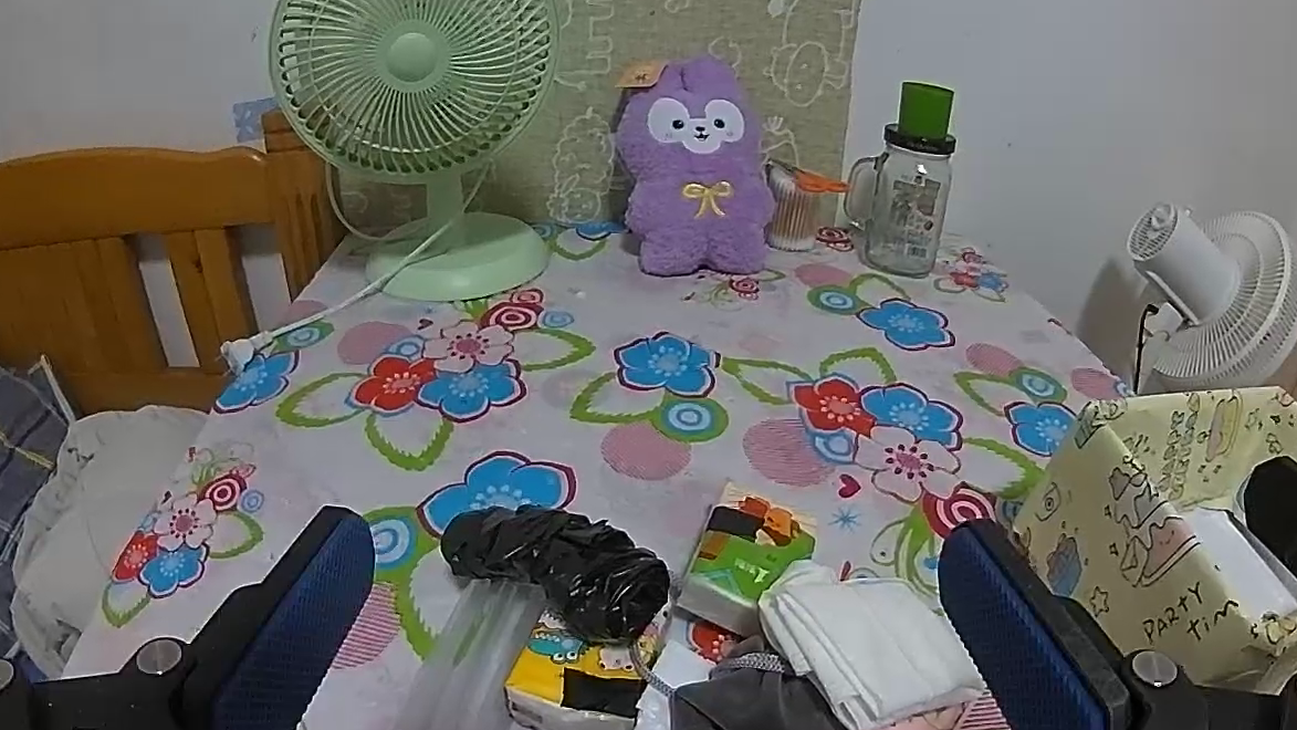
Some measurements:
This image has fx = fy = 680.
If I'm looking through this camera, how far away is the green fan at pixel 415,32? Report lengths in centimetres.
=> Around 41.6 centimetres.
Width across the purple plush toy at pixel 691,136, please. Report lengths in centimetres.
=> Around 12.1 centimetres.
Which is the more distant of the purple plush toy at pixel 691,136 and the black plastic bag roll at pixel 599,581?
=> The purple plush toy.
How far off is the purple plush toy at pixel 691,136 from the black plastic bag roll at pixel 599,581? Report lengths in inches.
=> Around 17.8 inches.
